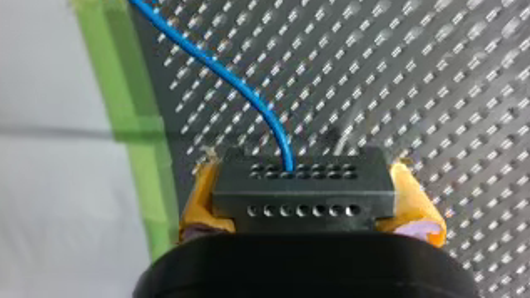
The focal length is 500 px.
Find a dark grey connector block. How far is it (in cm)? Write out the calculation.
Pixel: (301, 200)
Endpoints: (212, 193), (393, 188)
Span in pixels = √((393 - 212)² + (193 - 188)²) = 181 px
Real span ≈ 4.0 cm
Depth = focal length · real span / span in pixels = 500 · 4.0 / 181 = 11.0 cm
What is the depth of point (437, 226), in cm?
11.6
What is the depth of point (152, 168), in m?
0.45
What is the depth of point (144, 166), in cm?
45.0
